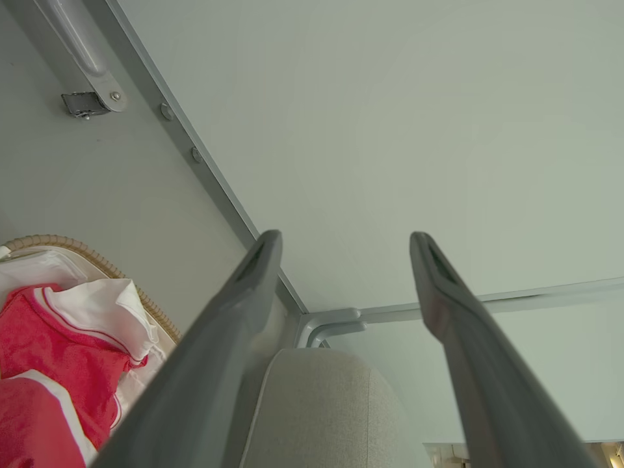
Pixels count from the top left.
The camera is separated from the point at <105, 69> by 0.48 meters.
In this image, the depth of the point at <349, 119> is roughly 0.57 meters.
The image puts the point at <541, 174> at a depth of 0.55 meters.
